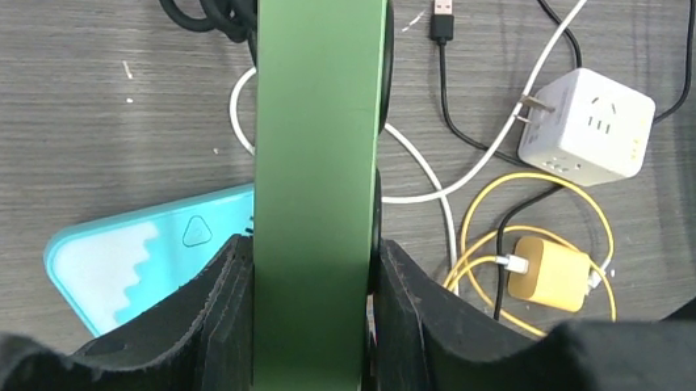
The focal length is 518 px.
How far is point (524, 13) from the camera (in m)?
0.377
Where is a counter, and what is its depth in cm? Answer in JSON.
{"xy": [37, 63], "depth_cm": 28.0}
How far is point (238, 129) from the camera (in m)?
0.309
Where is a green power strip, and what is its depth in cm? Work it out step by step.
Position in the image: (319, 63)
Edges: (255, 178), (372, 182)
Apparent span = √((372 − 255)² + (182 − 178)²) = 117 px
Real span ≈ 2.7 cm
Depth = focal length × real span / apparent span = 518 × 2.7 / 117 = 12.0 cm
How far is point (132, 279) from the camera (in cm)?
24.6
